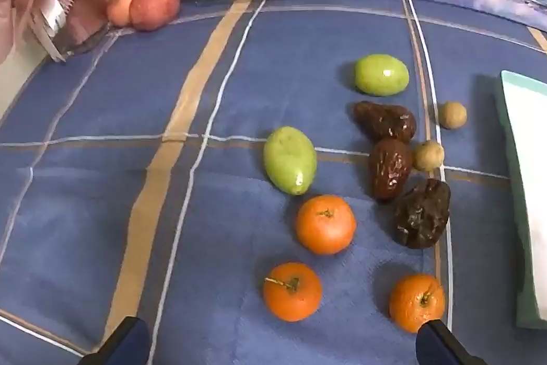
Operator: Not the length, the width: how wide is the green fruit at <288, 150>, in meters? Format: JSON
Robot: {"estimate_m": 0.036}
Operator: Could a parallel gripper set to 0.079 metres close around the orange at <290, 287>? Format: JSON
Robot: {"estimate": true}
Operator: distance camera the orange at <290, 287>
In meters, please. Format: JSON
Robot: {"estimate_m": 0.181}
